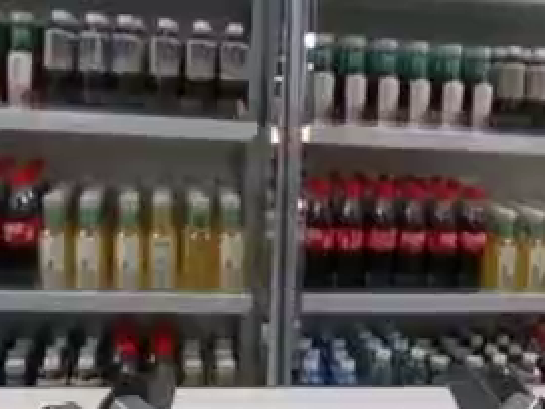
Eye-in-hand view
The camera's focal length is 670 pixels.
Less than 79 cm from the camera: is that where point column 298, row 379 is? No.
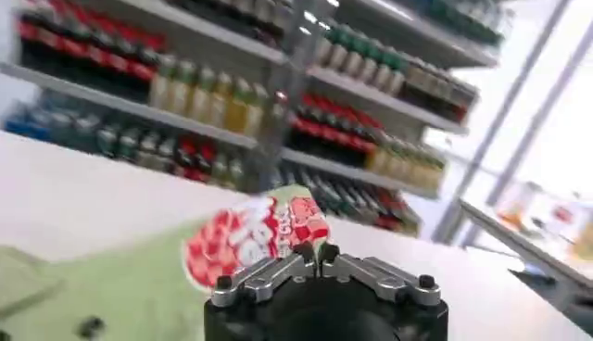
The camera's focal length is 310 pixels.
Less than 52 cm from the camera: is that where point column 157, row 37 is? No.
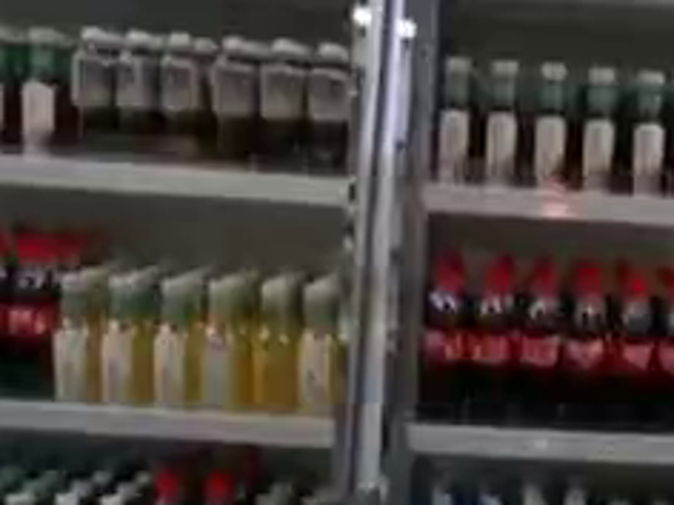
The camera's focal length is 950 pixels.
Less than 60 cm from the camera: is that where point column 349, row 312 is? No.
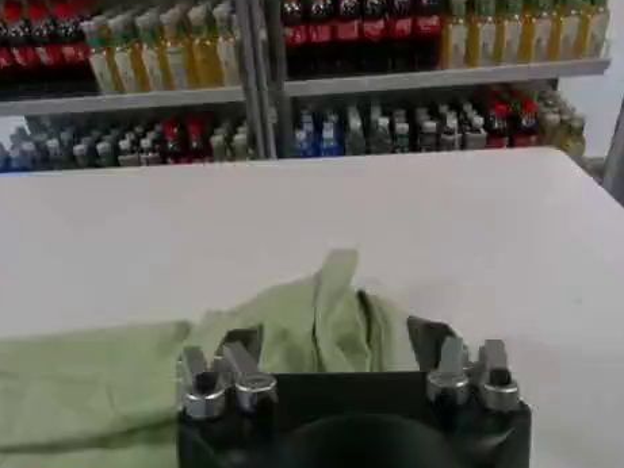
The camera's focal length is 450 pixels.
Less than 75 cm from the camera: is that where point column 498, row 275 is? Yes.
